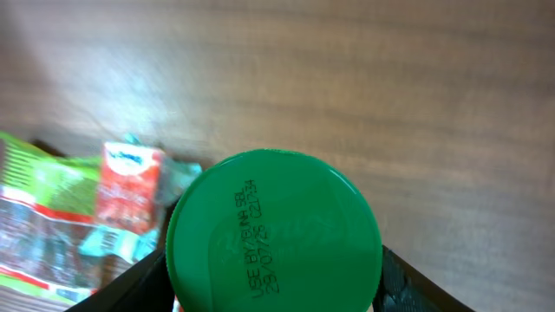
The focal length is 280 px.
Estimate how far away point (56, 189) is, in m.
0.279
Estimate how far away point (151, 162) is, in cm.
23.9
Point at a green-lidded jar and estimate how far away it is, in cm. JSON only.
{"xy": [274, 243], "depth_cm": 8.0}
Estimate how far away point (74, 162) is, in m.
0.281
